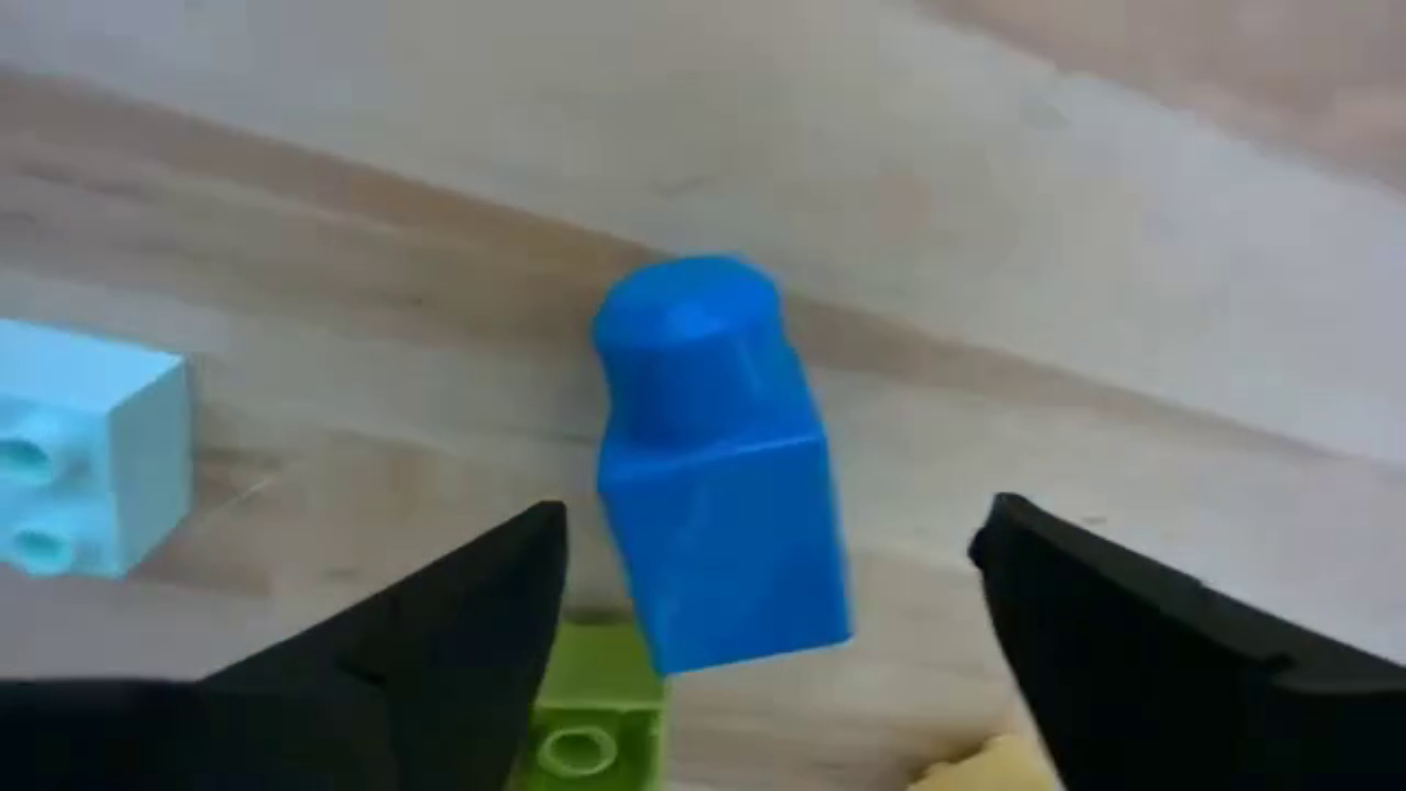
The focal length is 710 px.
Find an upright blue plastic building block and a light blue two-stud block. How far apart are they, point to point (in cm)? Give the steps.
Upright blue plastic building block: pixel (715, 466), depth ~ 9.1 cm
Light blue two-stud block: pixel (77, 471), depth ~ 10.4 cm
Offset across the image ~ 9.4 cm
Depth offset = 10.4 - 9.1 = 1.3 cm
Straight-line distance = sqrt(offset across the image**2 + depth offset**2) = sqrt(9.4**2 + 1.3**2) = 9.5 cm
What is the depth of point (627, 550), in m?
0.097
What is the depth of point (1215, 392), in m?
0.131
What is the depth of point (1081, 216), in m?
0.114
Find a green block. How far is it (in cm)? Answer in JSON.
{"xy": [583, 726], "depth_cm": 13.0}
